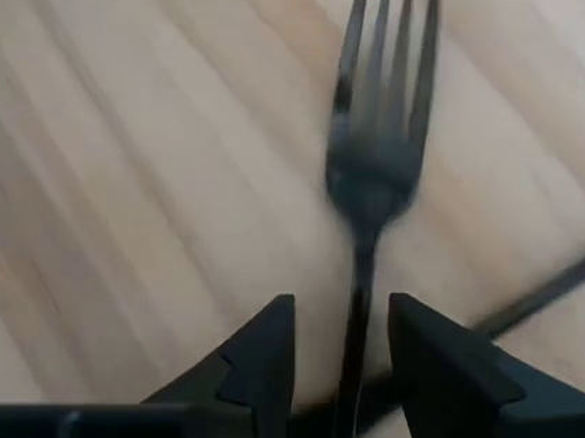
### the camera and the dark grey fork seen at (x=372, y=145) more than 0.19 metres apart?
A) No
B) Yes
A)

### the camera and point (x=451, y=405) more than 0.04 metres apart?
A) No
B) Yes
B)

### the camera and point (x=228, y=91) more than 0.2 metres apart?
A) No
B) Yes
A)

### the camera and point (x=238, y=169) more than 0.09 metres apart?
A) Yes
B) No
A)

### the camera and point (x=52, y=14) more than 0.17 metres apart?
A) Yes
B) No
B)

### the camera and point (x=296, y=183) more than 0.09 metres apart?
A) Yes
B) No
A)

